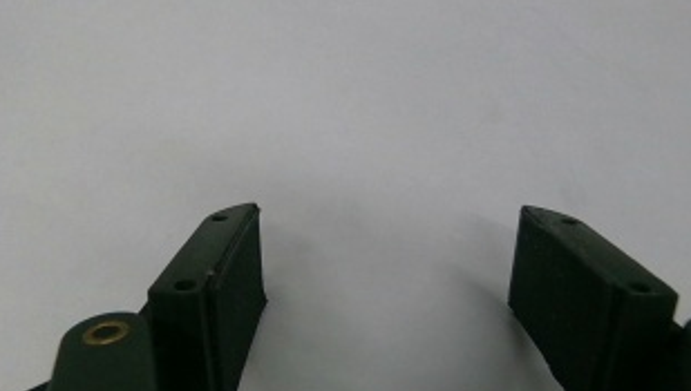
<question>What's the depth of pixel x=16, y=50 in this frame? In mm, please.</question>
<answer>Around 140 millimeters.</answer>
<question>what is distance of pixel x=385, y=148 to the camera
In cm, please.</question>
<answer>13.0 centimeters or so.</answer>
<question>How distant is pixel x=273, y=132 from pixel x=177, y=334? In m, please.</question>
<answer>Estimated: 0.075 meters.</answer>
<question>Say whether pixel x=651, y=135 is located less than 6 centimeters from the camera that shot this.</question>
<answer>No</answer>
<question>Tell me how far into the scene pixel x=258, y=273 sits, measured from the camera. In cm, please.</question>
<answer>About 9.2 centimeters from the camera.</answer>
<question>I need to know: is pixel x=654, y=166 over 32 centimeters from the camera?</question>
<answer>No</answer>
